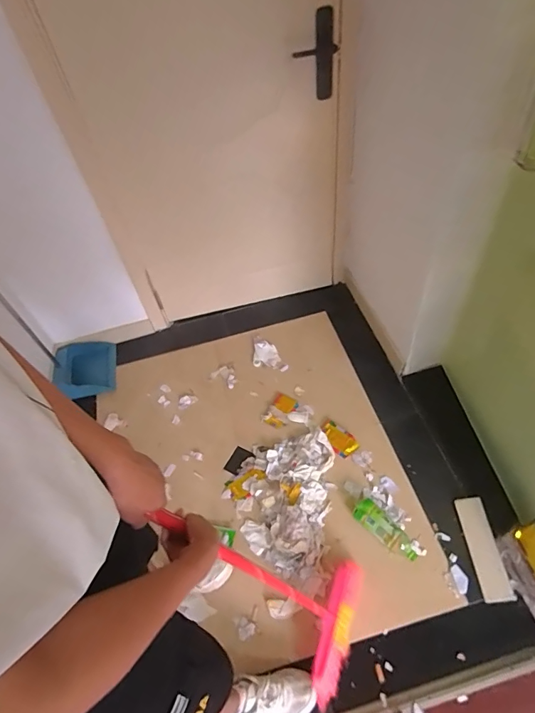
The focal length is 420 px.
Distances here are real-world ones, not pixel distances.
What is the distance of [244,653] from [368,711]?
315 mm

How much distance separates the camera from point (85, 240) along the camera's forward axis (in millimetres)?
1454

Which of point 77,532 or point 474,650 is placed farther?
point 474,650

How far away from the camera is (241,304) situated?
1786 millimetres

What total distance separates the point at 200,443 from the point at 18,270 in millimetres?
875

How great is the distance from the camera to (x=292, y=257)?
66.24 inches

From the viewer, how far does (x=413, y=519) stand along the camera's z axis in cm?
122.3

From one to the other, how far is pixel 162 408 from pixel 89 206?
0.732 m

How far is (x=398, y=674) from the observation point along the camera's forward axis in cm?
101.5

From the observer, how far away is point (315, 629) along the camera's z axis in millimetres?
1083

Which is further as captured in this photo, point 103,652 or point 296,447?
point 296,447

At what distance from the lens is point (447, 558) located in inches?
45.47

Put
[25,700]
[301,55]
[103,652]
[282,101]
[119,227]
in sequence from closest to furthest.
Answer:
[25,700]
[103,652]
[301,55]
[282,101]
[119,227]

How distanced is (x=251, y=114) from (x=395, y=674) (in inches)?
64.36

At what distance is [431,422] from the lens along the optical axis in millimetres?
1390

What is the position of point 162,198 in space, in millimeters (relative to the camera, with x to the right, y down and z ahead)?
(-400, -601, 1597)

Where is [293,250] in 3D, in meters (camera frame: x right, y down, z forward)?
(0.103, -0.420, 1.665)

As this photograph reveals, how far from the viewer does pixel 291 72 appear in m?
1.228

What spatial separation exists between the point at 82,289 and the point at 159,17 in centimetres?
89.6

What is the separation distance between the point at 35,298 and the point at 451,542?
1.585m

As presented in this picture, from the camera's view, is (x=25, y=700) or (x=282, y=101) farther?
(x=282, y=101)

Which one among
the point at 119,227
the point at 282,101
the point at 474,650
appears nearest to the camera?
the point at 474,650

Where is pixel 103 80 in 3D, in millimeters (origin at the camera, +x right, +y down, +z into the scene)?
(-528, -891, 1349)
